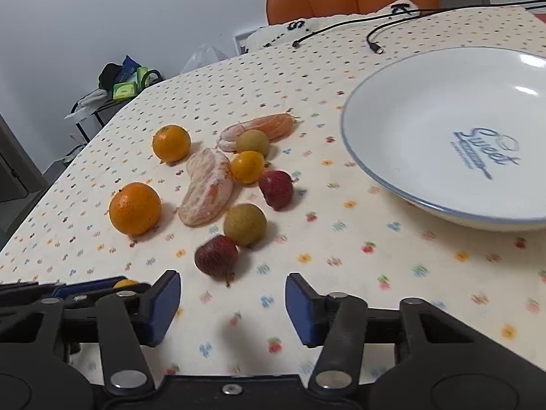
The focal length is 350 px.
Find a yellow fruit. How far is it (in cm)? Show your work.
Position in the image: (246, 166)
Opposite edges: (237, 181), (257, 152)
Apparent size = √((257 − 237)² + (181 − 152)²) = 35 px
True size ≈ 2.7 cm
Distance from the camera = focal length × true size / apparent size = 350 × 2.7 / 35 = 27.0 cm
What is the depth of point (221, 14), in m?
1.652
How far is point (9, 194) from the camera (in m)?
2.772
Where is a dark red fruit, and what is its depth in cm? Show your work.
Position in the image: (215, 259)
Opposite edges: (199, 270), (236, 246)
Apparent size = √((236 − 199)² + (270 − 246)²) = 44 px
True size ≈ 2.6 cm
Distance from the camera = focal length × true size / apparent size = 350 × 2.6 / 44 = 20.7 cm
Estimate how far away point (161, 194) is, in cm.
30.9
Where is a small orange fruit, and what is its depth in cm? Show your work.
Position in the image: (134, 210)
Opposite edges: (116, 229), (154, 190)
Apparent size = √((154 − 116)² + (229 − 190)²) = 54 px
True size ≈ 4.3 cm
Distance from the camera = focal length × true size / apparent size = 350 × 4.3 / 54 = 27.9 cm
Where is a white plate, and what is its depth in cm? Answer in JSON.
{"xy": [483, 136], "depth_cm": 19.6}
